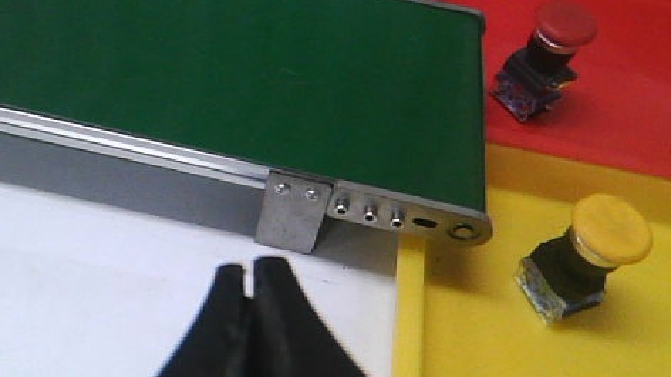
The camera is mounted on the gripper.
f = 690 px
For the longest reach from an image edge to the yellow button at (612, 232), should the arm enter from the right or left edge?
left

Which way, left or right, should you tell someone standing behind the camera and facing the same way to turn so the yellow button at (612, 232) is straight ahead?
right

